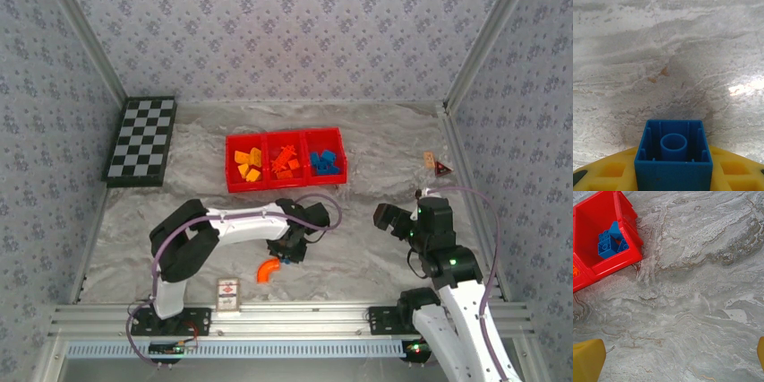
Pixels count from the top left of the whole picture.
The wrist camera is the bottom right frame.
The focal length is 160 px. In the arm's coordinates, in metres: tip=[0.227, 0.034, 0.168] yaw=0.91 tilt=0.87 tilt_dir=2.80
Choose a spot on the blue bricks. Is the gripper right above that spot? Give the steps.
Blue bricks: at (610, 242)
Going straight down, the gripper lands at: (718, 345)
Offset right in the picture ≈ -0.204 m
Offset up in the picture ≈ 0.217 m
Picture right, in the arm's axes = (cos(yaw), sin(yaw)) = (cos(0.91), sin(0.91)) = (0.614, 0.790)
Picture up, in the arm's axes = (-sin(yaw), cos(yaw)) = (-0.790, 0.614)
Move = offset right × picture right + offset up × picture up = -0.204 × (0.614, 0.790) + 0.217 × (-0.790, 0.614) = (-0.297, -0.028) m
New position = tip + move = (0.227, 0.034) + (-0.297, -0.028) = (-0.070, 0.006) m
Length of the move = √((-0.297)² + (-0.028)²) = 0.298 m
Lined up (within 0.02 m)? 0.298 ≥ 0.02, so no
